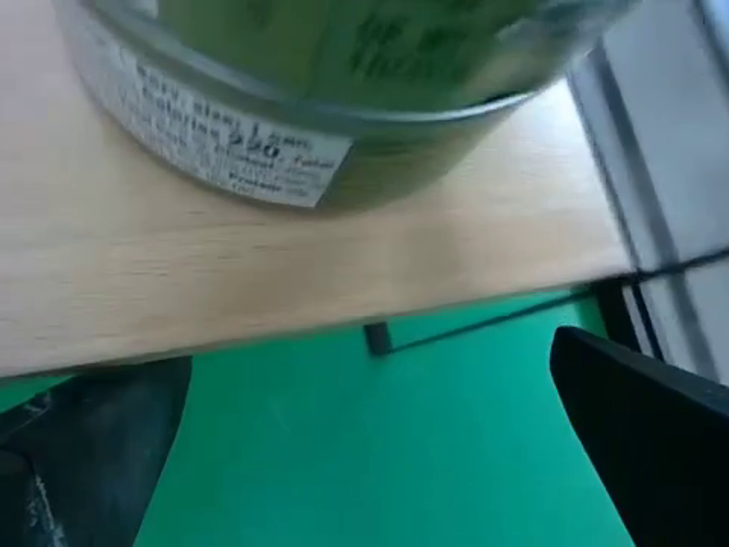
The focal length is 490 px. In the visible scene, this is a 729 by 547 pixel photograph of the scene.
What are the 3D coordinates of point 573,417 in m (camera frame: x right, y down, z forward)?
(0.042, 0.029, 0.102)

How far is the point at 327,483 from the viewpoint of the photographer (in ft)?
0.707

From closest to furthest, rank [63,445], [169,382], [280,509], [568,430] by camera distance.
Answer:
1. [63,445]
2. [169,382]
3. [280,509]
4. [568,430]

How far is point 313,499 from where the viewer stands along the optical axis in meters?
0.212

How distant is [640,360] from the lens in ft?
0.295

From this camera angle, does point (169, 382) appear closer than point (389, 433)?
Yes

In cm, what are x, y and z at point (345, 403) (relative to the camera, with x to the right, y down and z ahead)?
(-0.9, 6.0, 22.7)

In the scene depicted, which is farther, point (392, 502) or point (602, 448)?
point (392, 502)

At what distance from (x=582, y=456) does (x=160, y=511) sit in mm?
207

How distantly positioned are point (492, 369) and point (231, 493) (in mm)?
140

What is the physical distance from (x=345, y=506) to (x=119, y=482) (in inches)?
6.28

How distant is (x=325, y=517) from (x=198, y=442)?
0.210ft

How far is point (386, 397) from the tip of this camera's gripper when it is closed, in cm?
13.2

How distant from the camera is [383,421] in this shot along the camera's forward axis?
0.231 m

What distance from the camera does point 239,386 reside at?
0.704 feet

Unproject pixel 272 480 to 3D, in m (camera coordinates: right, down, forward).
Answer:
(-0.040, 0.089, 0.209)

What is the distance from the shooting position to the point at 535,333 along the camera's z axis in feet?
0.889

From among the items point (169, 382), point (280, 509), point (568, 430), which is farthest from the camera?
point (568, 430)

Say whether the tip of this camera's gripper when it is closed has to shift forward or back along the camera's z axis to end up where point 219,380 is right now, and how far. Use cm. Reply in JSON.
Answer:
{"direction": "forward", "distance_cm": 10.3}

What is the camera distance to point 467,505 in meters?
0.235

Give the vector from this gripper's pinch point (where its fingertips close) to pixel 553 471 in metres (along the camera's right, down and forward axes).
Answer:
(0.091, 0.082, 0.144)

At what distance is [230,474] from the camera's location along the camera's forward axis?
0.204 m

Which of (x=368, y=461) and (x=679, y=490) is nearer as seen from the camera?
(x=679, y=490)

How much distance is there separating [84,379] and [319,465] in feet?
0.519

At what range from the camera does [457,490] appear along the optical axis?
0.235 metres

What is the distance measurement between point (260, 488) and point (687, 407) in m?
0.176

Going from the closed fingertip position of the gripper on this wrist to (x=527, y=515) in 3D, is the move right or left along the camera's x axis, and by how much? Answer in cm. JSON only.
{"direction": "right", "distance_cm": 7.5}
